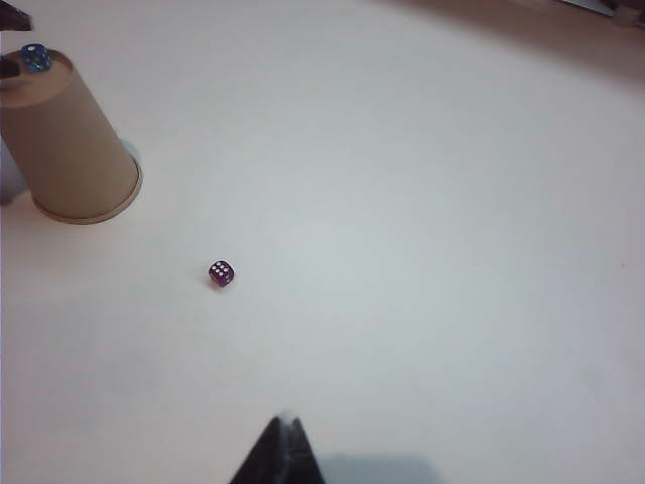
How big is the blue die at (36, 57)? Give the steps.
Real size ≈ 1.8 cm
Edges: (36, 43), (36, 72)
Size in pixels = 72 − 43 = 29 px
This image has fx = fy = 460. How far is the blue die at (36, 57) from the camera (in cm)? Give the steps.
Distance = focal length × real size ÷ size in pixels = 460 × 1.8 ÷ 29 = 28.6 cm
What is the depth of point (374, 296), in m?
0.301
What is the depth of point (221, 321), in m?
0.287
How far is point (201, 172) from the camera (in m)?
0.350
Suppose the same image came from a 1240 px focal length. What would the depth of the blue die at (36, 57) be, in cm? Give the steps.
Distance = focal length × real size ÷ size in pixels = 1240 × 1.8 ÷ 29 = 77.0 cm
